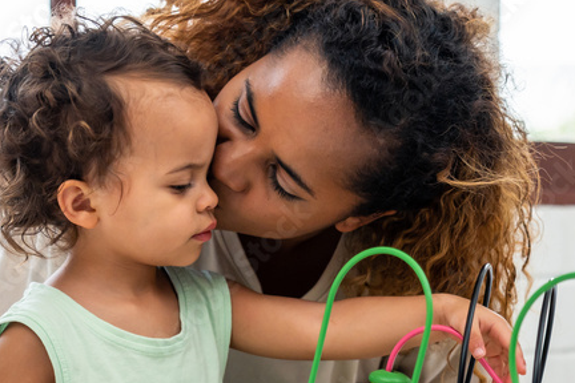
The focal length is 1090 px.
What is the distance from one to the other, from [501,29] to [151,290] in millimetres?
1221

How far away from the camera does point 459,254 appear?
1.15m

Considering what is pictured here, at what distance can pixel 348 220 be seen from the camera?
3.67ft

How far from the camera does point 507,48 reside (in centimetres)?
209

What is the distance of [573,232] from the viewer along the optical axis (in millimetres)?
2016

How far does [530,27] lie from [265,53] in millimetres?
1136

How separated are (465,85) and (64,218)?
0.41 m

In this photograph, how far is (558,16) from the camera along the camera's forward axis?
7.03ft

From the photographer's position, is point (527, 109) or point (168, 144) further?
point (527, 109)

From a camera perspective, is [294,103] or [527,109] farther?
[527,109]

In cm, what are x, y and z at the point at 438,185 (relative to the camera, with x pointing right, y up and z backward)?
(16, 1, -112)

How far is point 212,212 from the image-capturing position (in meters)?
1.04

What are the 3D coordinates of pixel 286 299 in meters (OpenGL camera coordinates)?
(0.00, -0.11, -1.06)

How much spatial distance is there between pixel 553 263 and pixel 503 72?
83 centimetres

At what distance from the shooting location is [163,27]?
1.22 meters

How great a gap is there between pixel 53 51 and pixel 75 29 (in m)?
0.04

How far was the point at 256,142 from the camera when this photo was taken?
996 millimetres

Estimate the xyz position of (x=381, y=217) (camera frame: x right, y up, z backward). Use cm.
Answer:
(10, -3, -117)

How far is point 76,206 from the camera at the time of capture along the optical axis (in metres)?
0.97

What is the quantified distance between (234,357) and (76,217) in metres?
0.30
